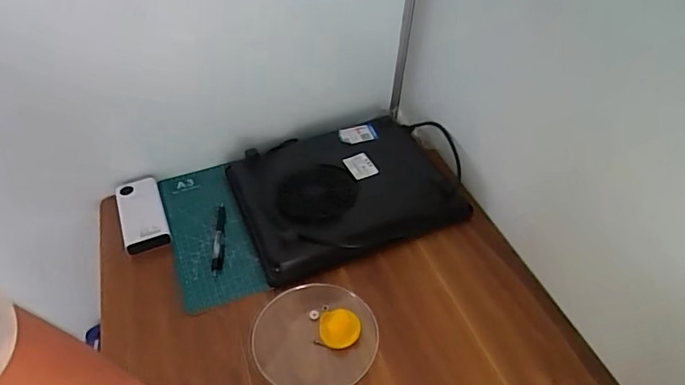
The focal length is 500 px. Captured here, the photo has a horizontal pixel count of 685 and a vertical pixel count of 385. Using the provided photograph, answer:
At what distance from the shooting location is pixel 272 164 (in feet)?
2.804

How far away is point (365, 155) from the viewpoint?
2.752 ft

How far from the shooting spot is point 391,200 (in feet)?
2.514

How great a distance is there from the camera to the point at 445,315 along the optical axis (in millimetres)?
683

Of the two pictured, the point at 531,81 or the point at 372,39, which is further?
the point at 531,81

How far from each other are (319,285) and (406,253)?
0.138 m

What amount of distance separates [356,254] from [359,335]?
0.125 metres

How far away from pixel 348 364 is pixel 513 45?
0.721 metres

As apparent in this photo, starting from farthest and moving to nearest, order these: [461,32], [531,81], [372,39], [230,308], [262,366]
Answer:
[531,81], [461,32], [372,39], [230,308], [262,366]

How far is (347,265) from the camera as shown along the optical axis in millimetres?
723

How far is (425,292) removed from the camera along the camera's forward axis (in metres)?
0.702

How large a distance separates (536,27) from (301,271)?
679 mm

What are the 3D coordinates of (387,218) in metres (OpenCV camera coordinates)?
(0.068, 0.039, 0.751)

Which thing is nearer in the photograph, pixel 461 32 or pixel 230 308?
pixel 230 308

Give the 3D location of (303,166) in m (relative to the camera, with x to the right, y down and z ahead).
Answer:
(-0.065, -0.042, 0.823)

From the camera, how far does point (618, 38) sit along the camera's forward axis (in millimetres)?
1008

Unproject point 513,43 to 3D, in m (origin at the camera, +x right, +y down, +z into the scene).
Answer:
(0.342, -0.298, 1.000)

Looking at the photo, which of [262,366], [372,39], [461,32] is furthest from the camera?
[461,32]

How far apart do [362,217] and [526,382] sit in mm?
308

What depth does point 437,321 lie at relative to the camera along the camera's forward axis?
67.8 centimetres

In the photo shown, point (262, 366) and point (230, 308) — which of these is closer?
point (262, 366)

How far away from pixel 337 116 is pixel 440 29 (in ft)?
0.839

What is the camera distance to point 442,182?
78.2 centimetres
